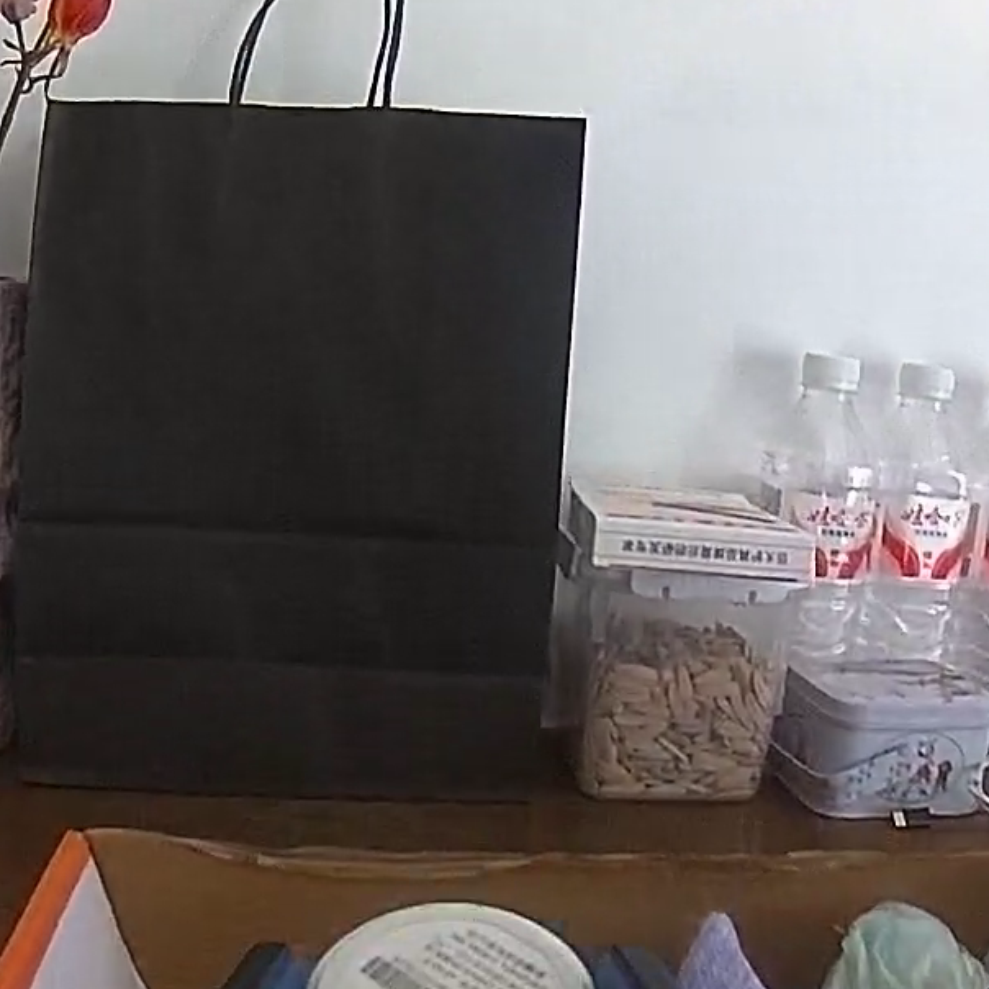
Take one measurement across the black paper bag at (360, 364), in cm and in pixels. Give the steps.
Real size ≈ 24.9 cm
Endpoints: (23, 343), (567, 378)
Size in the image = √((567 - 23)² + (378 - 343)²) = 545 px
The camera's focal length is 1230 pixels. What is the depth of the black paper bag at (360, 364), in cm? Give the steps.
Depth = focal length · real size / size in the image = 1230 · 24.9 / 545 = 56.2 cm
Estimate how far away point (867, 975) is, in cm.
35.3
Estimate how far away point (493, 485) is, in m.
0.55
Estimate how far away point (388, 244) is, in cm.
52.5
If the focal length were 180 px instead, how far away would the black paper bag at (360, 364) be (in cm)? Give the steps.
Depth = focal length · real size / size in the image = 180 · 24.9 / 545 = 8.2 cm
